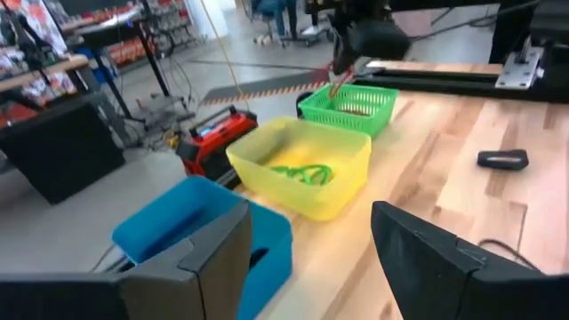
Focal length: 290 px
The straight-line distance between the gripper tips and the blue bin near (x=187, y=208) is 12.7 in.
By my estimate, the yellow basket near (x=291, y=142) is 19.9 in from the camera.
